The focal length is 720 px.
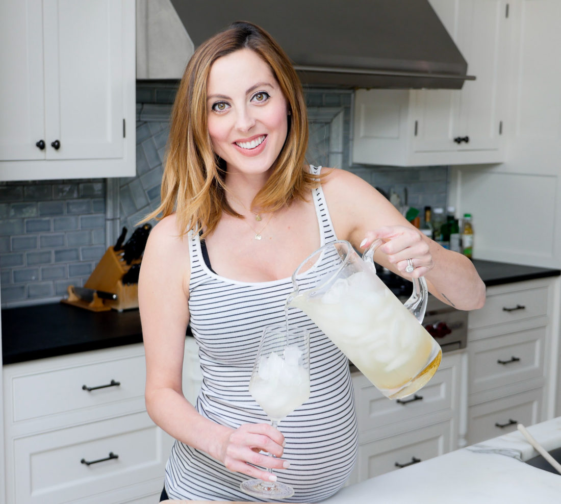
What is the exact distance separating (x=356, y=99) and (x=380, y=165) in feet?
1.06

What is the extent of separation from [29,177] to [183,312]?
1118mm

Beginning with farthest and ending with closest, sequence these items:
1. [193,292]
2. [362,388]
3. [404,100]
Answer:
[404,100] → [362,388] → [193,292]

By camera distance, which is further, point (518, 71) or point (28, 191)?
point (518, 71)

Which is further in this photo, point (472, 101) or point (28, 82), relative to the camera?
point (472, 101)

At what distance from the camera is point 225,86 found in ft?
4.30

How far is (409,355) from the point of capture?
3.44ft

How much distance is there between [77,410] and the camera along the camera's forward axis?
2180mm

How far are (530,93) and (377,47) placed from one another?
1140mm

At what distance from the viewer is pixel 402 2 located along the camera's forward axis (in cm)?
286

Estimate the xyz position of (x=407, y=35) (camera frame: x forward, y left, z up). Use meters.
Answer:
(2.80, -0.49, 0.84)

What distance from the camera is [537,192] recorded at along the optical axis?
341 centimetres

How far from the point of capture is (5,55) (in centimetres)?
213

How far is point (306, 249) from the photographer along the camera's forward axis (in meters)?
1.42

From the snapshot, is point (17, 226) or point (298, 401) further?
point (17, 226)

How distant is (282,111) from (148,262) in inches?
14.9

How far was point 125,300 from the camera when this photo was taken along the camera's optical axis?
2.53 meters

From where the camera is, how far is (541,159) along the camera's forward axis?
3.38 metres

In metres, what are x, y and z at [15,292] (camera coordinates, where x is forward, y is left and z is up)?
(2.60, 0.95, -0.15)

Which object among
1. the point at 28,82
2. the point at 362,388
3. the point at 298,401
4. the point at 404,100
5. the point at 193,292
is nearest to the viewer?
the point at 298,401

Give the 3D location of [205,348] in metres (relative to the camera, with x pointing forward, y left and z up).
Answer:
(1.36, 0.14, -0.18)

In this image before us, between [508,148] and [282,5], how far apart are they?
60.9 inches

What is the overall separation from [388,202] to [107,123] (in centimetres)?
124
